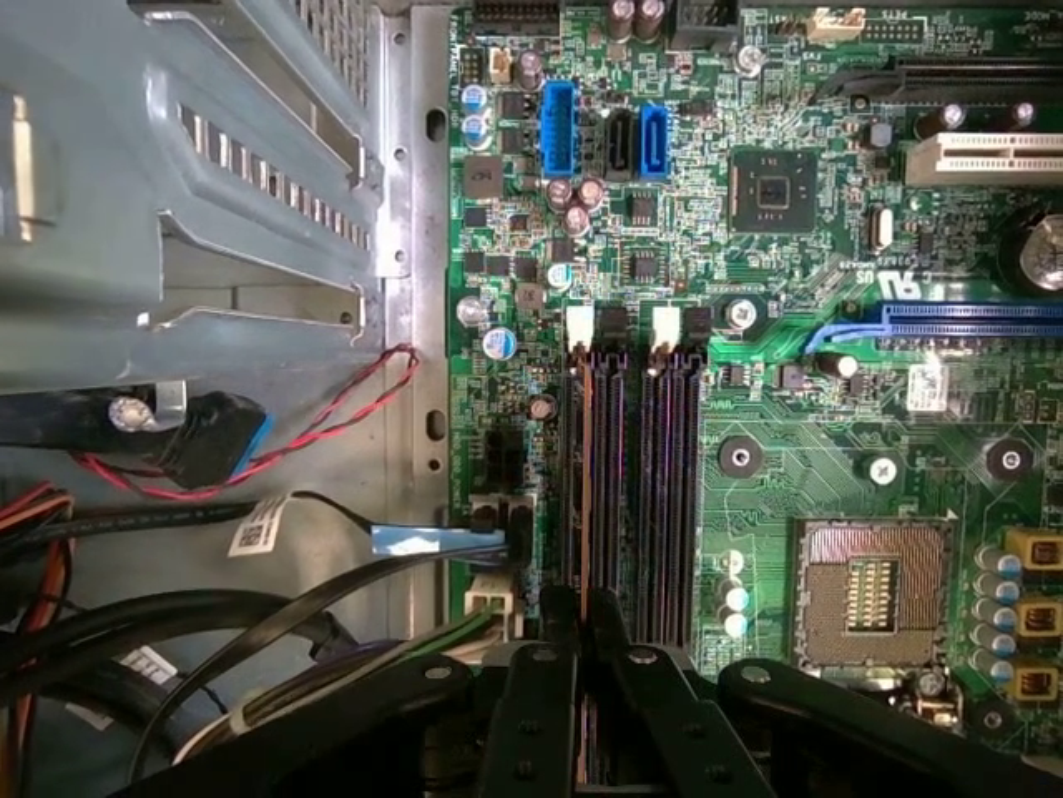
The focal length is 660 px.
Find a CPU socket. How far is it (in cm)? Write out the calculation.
Location: (872, 582)
Edges: (798, 594), (946, 596)
Size in pixels = sqrt((946 - 798)^2 + (596 - 594)^2) = 148 px
Actual size ≈ 4.1 cm
Distance = focal length * actual size / size in pixels = 660 * 4.1 / 148 = 18.3 cm
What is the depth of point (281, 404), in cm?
18.8
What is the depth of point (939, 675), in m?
0.18
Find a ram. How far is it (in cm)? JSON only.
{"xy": [578, 481], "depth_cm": 17.3}
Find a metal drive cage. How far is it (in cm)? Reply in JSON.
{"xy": [200, 167], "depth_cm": 8.5}
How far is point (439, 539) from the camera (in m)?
0.17
